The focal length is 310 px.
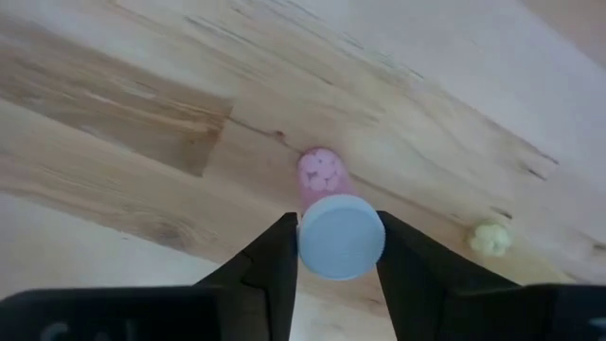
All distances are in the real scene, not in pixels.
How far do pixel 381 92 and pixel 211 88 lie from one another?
0.240 feet

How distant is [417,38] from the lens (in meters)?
0.128

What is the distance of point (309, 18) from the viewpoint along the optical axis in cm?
12.1

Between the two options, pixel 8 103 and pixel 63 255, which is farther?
pixel 63 255

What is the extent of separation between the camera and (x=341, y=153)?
0.146 m

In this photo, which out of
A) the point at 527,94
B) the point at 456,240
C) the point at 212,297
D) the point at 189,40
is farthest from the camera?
the point at 456,240

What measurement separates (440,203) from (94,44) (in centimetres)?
17.3

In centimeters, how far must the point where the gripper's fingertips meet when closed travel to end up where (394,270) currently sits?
3.0

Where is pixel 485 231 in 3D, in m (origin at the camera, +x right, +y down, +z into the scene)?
(0.100, 0.032, 0.170)

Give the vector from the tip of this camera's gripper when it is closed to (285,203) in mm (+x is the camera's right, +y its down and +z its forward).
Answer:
(-20, -4, 44)

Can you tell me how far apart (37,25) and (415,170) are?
16.8 cm

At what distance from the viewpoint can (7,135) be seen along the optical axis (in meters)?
0.127

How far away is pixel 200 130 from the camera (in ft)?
0.440

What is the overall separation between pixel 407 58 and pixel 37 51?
0.147 m

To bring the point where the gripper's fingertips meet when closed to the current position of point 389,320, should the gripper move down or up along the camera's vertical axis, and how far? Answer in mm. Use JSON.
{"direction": "down", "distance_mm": 75}

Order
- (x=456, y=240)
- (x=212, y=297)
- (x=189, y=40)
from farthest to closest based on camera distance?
(x=456, y=240) → (x=189, y=40) → (x=212, y=297)

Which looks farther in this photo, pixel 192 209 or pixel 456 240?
pixel 456 240

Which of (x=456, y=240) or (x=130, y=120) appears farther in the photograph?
(x=456, y=240)

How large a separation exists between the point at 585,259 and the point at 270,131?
0.695 feet

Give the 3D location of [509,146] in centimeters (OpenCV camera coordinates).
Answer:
(10.3, -1.4, 15.3)

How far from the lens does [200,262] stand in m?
0.162

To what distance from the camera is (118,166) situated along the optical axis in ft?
0.449

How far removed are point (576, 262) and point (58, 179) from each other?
11.51 inches

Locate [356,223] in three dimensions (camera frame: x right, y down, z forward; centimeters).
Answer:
(1.5, 1.4, 8.8)

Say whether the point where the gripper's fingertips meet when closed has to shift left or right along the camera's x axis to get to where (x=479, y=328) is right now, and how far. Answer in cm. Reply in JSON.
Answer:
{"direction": "right", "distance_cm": 1.8}

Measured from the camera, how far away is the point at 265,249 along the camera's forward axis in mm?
75

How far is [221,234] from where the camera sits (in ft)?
0.514
